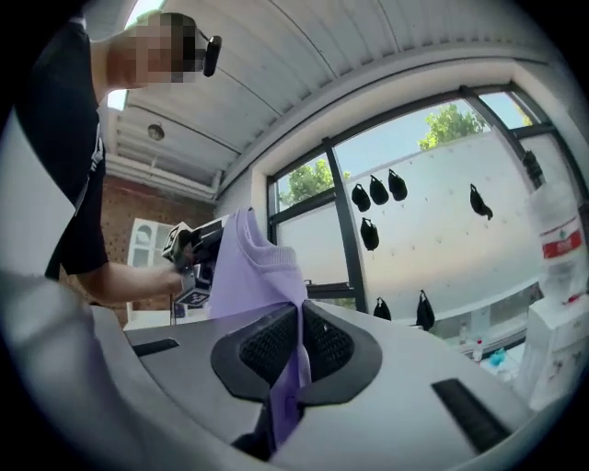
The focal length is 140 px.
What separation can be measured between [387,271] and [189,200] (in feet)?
9.07

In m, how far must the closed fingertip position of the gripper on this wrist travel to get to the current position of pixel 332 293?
1.08

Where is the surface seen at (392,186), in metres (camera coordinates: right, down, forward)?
(0.717, -0.387, 0.962)

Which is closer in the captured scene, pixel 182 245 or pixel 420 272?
pixel 182 245

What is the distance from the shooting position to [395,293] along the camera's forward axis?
0.85 meters

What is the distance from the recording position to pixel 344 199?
111.0 centimetres

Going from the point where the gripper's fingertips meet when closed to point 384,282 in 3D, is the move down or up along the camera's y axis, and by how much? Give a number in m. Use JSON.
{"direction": "down", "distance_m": 0.300}

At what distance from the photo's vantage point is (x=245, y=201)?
161.0 centimetres

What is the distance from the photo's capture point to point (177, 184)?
146.9cm

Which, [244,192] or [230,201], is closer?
[244,192]

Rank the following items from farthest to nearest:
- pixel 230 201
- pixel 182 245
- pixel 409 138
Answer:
1. pixel 230 201
2. pixel 409 138
3. pixel 182 245

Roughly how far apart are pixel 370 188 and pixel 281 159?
1123 millimetres

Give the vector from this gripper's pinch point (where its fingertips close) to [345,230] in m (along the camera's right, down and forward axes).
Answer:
(0.347, -0.088, 0.959)

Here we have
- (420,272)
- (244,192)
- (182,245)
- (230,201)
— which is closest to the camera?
(182,245)

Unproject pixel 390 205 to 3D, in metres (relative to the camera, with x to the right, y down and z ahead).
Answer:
(0.682, -0.227, 0.959)

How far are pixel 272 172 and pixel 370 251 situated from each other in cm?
156.4

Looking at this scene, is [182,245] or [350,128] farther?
[350,128]

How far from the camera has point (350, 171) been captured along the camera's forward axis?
122.4 cm

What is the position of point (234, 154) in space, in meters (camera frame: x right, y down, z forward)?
(-0.974, -1.161, 1.717)

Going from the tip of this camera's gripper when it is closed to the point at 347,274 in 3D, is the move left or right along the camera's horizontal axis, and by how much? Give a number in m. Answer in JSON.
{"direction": "right", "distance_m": 0.367}

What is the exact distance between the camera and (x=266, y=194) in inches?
68.98

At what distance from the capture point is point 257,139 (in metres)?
1.52

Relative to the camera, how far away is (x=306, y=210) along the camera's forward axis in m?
1.40

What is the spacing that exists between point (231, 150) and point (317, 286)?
202.6cm

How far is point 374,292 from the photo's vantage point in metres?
0.94

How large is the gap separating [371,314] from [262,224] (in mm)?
1385

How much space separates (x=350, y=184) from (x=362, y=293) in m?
0.93
